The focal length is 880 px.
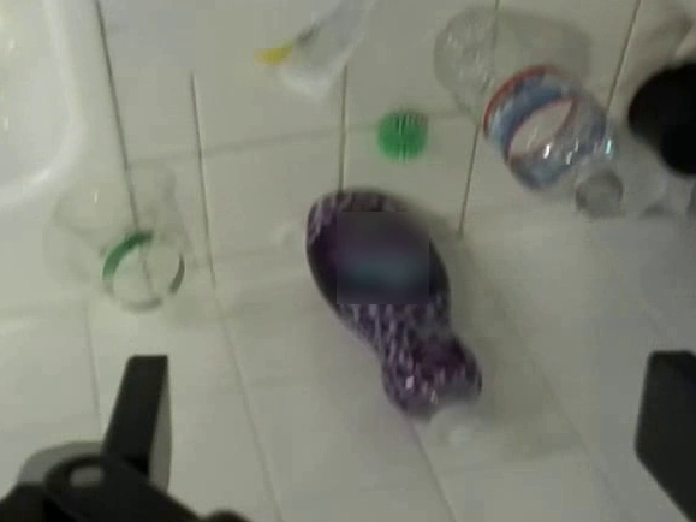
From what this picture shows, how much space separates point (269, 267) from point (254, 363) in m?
0.099

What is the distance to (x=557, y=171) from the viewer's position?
64.8 cm

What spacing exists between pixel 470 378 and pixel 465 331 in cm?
12.5

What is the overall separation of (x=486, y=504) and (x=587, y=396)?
12.7cm

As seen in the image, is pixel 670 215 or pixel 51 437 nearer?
pixel 51 437

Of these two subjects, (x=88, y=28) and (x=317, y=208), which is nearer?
(x=88, y=28)

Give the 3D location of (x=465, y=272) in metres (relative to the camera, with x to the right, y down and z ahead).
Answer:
(0.098, 0.010, 0.769)

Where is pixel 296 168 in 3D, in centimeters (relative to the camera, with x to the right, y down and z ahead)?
(-4.2, -7.2, 69.5)

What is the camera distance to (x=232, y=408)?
2.132 ft

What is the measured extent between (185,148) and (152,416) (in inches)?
21.24

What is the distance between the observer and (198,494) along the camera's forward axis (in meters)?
0.595

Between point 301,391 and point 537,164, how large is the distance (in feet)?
0.777

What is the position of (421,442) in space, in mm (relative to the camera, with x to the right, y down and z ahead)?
(51, 129, 638)

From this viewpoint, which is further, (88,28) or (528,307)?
(528,307)

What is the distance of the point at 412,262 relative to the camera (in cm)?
67.6

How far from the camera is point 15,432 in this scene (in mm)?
622

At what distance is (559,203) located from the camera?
31.89 inches

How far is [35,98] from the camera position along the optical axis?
0.657 meters

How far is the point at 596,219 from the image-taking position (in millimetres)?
826

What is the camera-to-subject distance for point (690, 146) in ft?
2.396

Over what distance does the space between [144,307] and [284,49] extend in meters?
0.231
